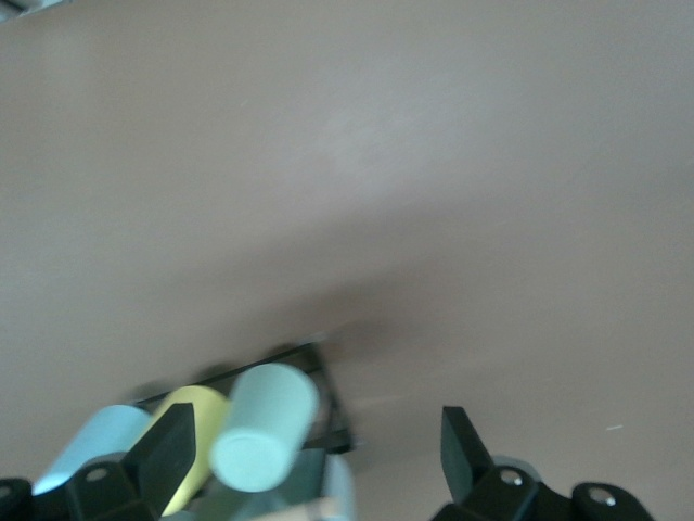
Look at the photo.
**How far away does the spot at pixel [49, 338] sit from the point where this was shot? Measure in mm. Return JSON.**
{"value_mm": 464}

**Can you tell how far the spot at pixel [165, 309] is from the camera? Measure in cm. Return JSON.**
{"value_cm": 45.5}

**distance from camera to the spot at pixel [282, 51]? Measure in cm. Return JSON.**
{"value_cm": 40.4}

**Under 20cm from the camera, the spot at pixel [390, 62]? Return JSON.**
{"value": false}

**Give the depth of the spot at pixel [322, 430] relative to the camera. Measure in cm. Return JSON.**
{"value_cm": 46.9}

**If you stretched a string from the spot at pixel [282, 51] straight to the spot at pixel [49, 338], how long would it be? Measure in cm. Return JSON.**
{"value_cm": 40.0}

